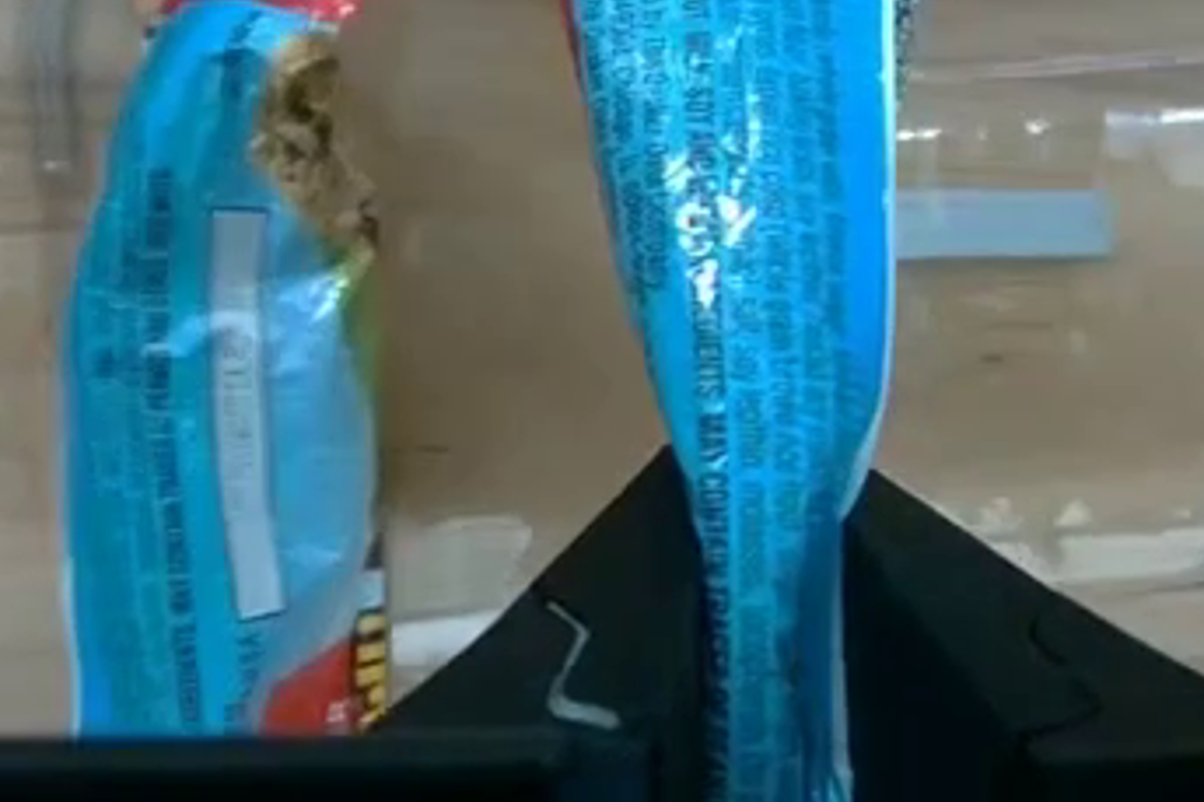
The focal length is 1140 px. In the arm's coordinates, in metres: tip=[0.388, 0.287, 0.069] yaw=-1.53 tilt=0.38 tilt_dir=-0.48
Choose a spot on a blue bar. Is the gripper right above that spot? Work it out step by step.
Blue bar: pixel (771, 586)
Where the gripper would land: (657, 425)
Error right in the image ≈ -0.006 m (measured in the arm's xy plane; from this camera angle, the point appears right of the landing spot)
Error up in the image ≈ -0.002 m
Image right, in the arm's axes = (cos(yaw), sin(yaw)) = (cos(-1.53), sin(-1.53)) = (0.041, -0.999)
Image up, in the arm's axes = (-sin(yaw), cos(yaw)) = (0.999, 0.041)
Move = error right * image right + error up * image up = -0.006 * (0.041, -0.999) + (-0.002) * (0.999, 0.041) = (-0.002, 0.006) m
Goal = tip + move = (0.388, 0.287) + (-0.002, 0.006) = (0.386, 0.293) m
Distance to move = sqrt((-0.002)^2 + 0.006^2) = 0.006 m
Lined up (within 0.02 m)? 0.006 < 0.02, so yes
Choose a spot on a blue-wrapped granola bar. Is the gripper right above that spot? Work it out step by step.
Blue-wrapped granola bar: pixel (747, 148)
Where the gripper would land: (657, 425)
Error right in the image ≈ -0.007 m (measured in the arm's xy plane; from this camera angle, the point appears right of the landing spot)
Error up in the image ≈ 0.031 m
Image right, in the arm's axes = (cos(yaw), sin(yaw)) = (cos(-1.53), sin(-1.53)) = (0.041, -0.999)
Image up, in the arm's axes = (-sin(yaw), cos(yaw)) = (0.999, 0.041)
Move = error right * image right + error up * image up = -0.007 * (0.041, -0.999) + 0.031 * (0.999, 0.041) = (0.031, 0.008) m
Goal = tip + move = (0.388, 0.287) + (0.031, 0.008) = (0.419, 0.295) m
Distance to move = sqrt(0.031^2 + 0.008^2) = 0.032 m
Lined up (within 0.02 m)? 0.032 >= 0.02, so no
